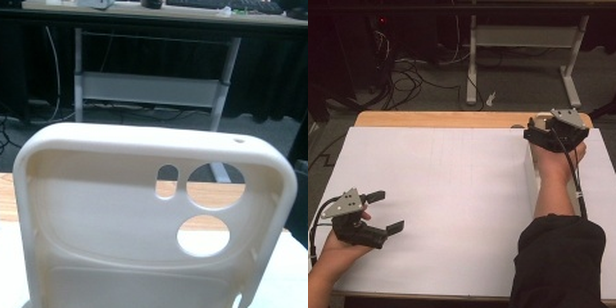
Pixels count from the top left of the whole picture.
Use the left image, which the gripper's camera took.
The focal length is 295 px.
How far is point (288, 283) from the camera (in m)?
0.236
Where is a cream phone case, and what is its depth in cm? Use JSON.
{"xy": [154, 230], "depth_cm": 10.2}
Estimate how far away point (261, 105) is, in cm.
206.6
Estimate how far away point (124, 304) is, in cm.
12.1
